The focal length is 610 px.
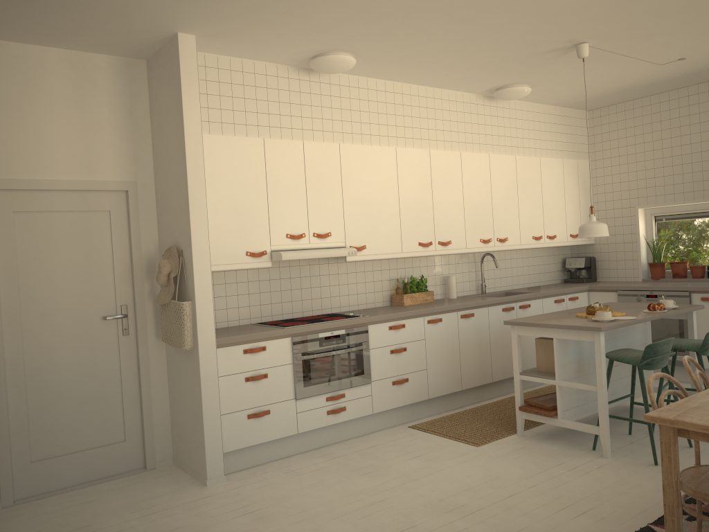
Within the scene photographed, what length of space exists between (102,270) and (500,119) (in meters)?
4.03

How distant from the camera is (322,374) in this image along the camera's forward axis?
4.52 metres

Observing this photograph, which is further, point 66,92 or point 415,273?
point 415,273

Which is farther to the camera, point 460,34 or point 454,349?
point 454,349

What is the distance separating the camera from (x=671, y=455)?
2328mm

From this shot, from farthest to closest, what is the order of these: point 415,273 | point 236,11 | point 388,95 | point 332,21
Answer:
point 415,273, point 388,95, point 332,21, point 236,11

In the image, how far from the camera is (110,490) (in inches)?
156

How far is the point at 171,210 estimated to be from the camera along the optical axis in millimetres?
4160

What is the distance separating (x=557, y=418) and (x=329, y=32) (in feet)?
10.0

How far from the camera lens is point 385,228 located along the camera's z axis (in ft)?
17.1

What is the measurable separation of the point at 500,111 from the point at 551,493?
391cm

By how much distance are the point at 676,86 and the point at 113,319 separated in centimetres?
570

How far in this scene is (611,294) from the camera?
20.9 feet

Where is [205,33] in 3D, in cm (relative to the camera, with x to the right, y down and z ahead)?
(-96, -146, 394)

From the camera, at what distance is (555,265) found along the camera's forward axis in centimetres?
717

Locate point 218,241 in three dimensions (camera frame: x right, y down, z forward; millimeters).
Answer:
(-956, -141, 4315)

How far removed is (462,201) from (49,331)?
3.64 m

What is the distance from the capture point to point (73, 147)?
408cm

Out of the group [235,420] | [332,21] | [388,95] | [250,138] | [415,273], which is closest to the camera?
[332,21]

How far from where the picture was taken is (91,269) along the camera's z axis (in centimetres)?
416

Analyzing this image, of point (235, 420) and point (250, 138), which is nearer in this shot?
point (235, 420)

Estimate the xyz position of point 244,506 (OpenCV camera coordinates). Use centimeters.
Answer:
(-64, 143, 359)

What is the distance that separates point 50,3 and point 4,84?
787 millimetres
